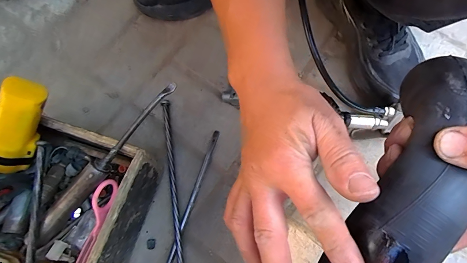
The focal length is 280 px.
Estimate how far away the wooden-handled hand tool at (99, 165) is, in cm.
33.0
